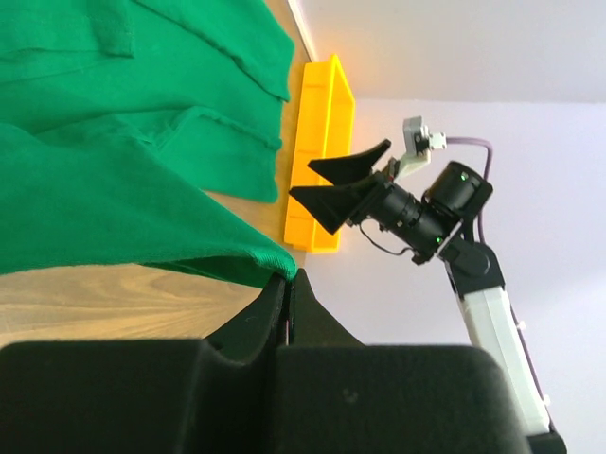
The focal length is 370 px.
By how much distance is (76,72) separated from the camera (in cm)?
24.8

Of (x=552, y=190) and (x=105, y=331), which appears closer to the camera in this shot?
(x=105, y=331)

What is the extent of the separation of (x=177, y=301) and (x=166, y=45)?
0.828 ft

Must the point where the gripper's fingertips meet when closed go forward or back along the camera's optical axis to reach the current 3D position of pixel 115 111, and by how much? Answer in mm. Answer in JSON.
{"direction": "forward", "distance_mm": 135}

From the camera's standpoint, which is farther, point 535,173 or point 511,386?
point 535,173

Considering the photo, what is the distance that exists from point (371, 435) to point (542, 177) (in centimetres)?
94.8

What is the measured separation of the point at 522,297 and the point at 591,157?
1.098 ft

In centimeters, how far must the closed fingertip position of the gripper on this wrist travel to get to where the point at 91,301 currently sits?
21.5

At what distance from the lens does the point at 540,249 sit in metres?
0.80

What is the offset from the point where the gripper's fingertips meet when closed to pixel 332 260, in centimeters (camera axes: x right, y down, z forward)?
(7.1, 5.2, 74.6)

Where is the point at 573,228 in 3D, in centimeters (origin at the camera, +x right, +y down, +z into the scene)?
(57.0, -0.9, 78.1)

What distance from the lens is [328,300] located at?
882mm

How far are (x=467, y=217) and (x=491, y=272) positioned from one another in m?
0.08

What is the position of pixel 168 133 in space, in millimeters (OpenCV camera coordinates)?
(-130, -93, 348)

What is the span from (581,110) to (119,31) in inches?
36.35

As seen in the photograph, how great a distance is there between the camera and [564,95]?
0.80m

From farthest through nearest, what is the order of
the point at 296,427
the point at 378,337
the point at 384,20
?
the point at 378,337 → the point at 384,20 → the point at 296,427

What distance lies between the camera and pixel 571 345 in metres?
0.76

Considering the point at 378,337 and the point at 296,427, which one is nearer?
the point at 296,427

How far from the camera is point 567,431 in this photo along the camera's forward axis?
74.6cm

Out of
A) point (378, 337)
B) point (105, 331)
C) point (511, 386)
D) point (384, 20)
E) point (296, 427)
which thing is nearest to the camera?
point (296, 427)

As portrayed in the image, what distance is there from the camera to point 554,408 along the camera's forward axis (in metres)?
0.76

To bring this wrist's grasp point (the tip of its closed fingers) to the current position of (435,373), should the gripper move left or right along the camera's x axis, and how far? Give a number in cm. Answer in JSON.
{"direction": "right", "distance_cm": 1.7}

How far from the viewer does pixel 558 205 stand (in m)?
0.80

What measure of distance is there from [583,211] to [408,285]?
1.308 ft

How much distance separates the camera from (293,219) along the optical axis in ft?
2.28

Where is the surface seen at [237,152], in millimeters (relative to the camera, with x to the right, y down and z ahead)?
(-89, -104, 481)
